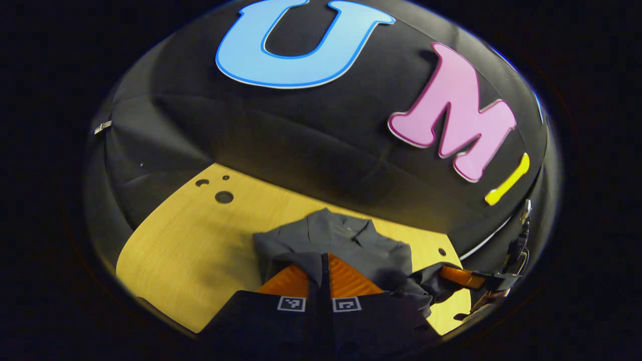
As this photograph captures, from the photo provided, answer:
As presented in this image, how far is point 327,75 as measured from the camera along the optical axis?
0.707ft

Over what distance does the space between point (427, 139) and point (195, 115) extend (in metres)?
0.562

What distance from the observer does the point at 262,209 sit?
1.317ft

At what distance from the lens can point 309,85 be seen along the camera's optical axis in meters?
0.234

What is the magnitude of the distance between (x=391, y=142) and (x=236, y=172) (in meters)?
0.470

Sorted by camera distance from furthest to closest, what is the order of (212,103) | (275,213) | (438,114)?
(275,213)
(212,103)
(438,114)

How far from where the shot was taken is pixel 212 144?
1.243 feet

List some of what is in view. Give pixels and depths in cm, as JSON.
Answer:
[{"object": "dark grey collared shirt", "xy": [346, 240], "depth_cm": 40.1}, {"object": "yellow wooden table", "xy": [191, 240], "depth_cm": 23.7}]

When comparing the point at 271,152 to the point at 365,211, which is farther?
the point at 365,211

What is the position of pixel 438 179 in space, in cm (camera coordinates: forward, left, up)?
(33.5, -30.4, 1.3)

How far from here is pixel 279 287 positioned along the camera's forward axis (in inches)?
3.23

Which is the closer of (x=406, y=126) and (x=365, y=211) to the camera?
(x=406, y=126)

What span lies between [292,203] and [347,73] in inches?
15.63

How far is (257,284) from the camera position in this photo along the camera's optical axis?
0.746ft

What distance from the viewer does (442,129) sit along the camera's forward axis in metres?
0.241

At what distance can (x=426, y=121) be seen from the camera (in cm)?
24.0

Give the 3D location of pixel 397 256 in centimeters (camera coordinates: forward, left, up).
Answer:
(36.5, -21.3, -22.7)

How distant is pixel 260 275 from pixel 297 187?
292 millimetres
